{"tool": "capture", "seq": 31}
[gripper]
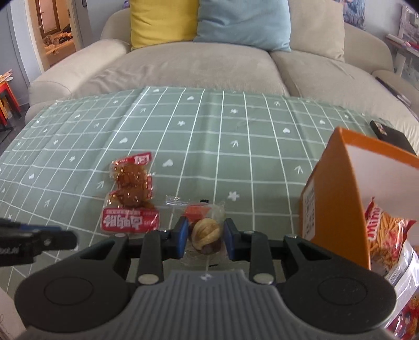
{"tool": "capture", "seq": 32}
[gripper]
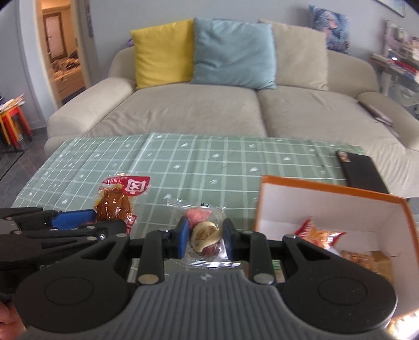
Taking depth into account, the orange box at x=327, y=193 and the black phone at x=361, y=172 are 11.2 in apart.
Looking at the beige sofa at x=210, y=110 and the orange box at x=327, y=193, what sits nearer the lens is the orange box.
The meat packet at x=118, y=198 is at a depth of 7.4 in.
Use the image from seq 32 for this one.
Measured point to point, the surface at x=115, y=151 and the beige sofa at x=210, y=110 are 15.0 in apart.
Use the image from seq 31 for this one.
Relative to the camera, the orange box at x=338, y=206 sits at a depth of 4.9 in.
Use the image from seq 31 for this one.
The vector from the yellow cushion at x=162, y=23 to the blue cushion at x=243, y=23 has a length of 16.0 in.
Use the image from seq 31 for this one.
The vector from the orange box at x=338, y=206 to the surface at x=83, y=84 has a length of 31.6 in.
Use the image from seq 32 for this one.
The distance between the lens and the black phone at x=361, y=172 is 16.7 in.
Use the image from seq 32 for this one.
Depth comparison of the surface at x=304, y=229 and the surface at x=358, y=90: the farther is the surface at x=358, y=90.
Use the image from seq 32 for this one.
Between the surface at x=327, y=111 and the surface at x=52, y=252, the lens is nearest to the surface at x=52, y=252.
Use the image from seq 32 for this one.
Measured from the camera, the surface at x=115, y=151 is 22.5 in away.
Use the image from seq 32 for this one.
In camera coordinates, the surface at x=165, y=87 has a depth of 39.4 in.
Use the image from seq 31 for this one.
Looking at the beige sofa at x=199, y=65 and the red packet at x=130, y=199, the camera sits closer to the red packet.
